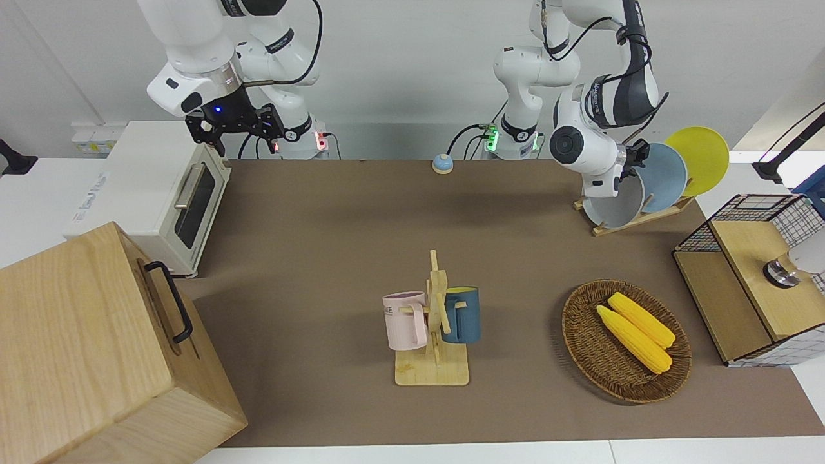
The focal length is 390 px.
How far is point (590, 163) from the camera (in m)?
0.766
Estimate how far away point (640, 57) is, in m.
0.706
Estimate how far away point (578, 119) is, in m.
0.756
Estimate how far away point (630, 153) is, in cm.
86.6
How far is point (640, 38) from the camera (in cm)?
71.4
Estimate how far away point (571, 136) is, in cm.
74.2
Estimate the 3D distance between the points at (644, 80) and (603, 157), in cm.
14.9
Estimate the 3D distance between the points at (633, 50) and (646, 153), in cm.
29.1
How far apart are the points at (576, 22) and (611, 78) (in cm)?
17.6
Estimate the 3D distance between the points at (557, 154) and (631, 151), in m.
0.234
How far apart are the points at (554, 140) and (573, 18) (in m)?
0.268
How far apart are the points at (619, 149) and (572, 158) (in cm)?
14.5
